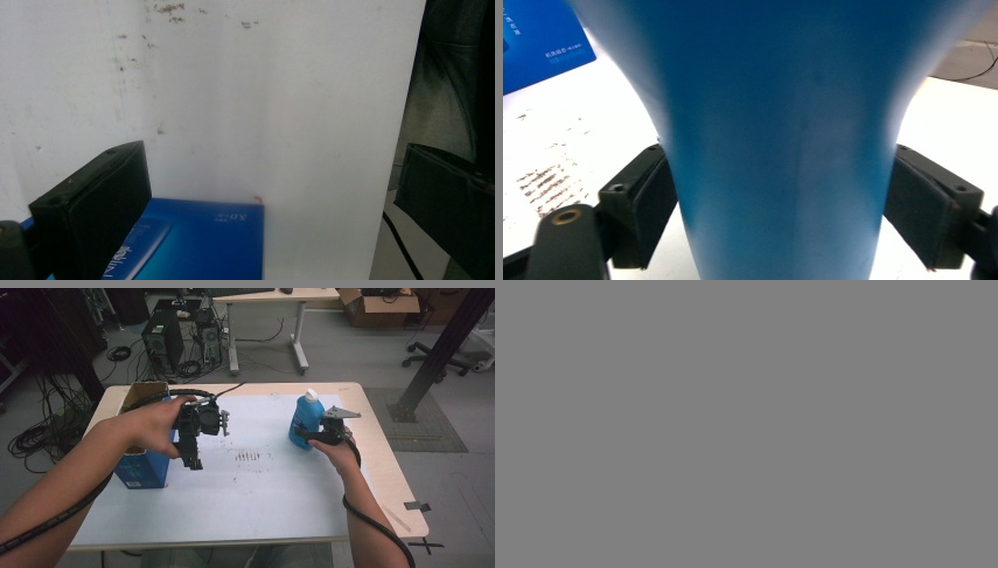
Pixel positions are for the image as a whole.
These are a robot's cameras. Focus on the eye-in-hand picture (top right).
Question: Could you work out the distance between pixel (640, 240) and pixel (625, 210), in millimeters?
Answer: My estimate is 9mm.

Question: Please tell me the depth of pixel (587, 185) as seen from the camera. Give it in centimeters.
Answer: That's 19.3cm.

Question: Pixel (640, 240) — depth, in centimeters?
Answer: About 6.6cm from the camera.

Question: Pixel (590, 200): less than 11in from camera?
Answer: yes

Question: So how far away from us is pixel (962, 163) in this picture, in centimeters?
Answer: 17.5cm, roughly.

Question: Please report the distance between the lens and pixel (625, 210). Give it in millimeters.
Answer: Looks like 63mm.

